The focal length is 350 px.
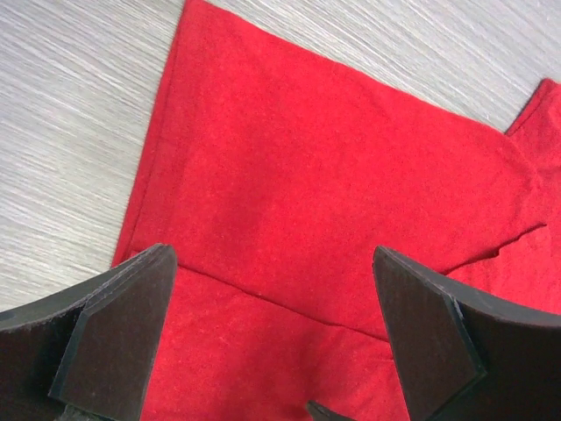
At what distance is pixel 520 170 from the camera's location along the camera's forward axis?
40.8cm

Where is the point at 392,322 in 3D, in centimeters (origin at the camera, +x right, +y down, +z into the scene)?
(4.1, 4.1, 12.8)

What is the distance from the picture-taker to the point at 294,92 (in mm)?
325

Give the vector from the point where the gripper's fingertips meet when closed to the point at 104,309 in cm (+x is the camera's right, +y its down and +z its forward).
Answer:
(-4.3, 0.7, -6.0)

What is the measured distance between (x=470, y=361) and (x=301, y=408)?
0.309 m

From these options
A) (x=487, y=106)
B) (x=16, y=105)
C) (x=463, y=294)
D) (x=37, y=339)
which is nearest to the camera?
(x=37, y=339)

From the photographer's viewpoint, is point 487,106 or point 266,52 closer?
point 266,52

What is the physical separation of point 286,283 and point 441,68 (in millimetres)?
286

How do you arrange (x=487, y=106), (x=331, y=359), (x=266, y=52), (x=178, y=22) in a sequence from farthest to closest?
(x=487, y=106) > (x=331, y=359) > (x=266, y=52) > (x=178, y=22)

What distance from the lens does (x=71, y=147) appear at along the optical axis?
0.895 feet

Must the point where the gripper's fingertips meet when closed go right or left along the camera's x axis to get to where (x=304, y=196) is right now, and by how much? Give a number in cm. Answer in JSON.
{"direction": "right", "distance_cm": 2.5}

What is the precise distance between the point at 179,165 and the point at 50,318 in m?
0.233

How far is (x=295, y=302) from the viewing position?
1.085 feet

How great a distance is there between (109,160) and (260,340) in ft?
0.682

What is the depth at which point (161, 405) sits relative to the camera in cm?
29.8

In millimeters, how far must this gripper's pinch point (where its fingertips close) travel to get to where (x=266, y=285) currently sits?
179

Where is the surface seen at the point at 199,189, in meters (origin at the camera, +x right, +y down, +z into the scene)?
(-0.071, -0.020, 0.299)

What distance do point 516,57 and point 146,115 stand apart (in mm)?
422

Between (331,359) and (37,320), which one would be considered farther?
(331,359)

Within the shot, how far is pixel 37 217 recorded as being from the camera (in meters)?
0.268

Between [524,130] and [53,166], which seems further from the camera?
[524,130]

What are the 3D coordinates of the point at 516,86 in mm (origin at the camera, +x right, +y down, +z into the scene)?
(280, -150, 405)

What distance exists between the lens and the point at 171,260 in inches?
5.74

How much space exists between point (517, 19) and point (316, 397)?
0.483 metres

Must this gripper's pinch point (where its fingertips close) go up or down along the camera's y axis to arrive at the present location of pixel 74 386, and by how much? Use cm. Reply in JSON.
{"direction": "down", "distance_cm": 2.1}

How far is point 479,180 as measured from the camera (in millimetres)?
391

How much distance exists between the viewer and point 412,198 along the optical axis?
36.5 centimetres
